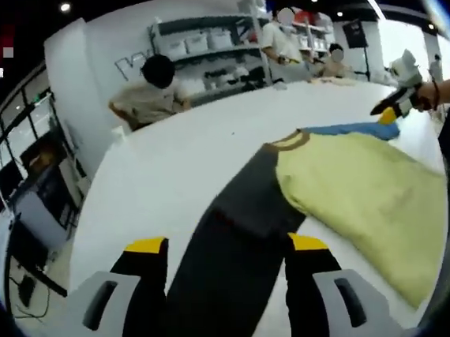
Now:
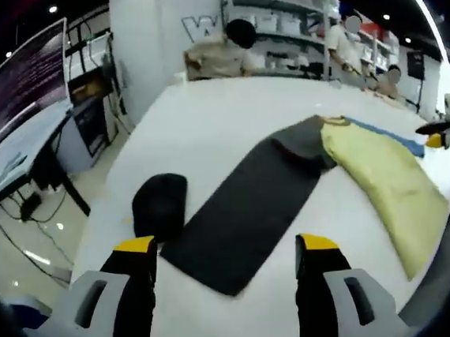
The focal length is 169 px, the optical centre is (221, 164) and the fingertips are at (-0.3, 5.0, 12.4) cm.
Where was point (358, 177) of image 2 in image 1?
[335, 226]
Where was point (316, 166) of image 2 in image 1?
[278, 234]
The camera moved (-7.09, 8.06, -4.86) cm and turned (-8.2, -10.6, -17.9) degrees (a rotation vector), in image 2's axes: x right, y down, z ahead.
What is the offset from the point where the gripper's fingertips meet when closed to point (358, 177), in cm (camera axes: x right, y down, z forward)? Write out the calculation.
Match in image 1: (335, 226)
Lens distortion: too large to triangulate
Depth ≈ 20.4 cm
Right of the camera ≈ 22.0 cm
Down from the camera ≈ 2.1 cm
Offset = (right, down, depth) - fingertips = (22.0, 2.1, 20.4) - (-0.3, 5.0, 12.4) = (22.3, -2.9, 8.0) cm
Between the fingers? no
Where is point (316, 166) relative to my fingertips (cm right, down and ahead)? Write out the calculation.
Match in image 1: (278, 234)
Lens distortion: too large to triangulate
Depth ≈ 23.3 cm
Right of the camera ≈ 15.0 cm
Down from the camera ≈ 0.2 cm
Offset = (right, down, depth) - fingertips = (15.0, 0.2, 23.3) - (-0.3, 5.0, 12.4) = (15.3, -4.8, 10.9) cm
Between the fingers? no
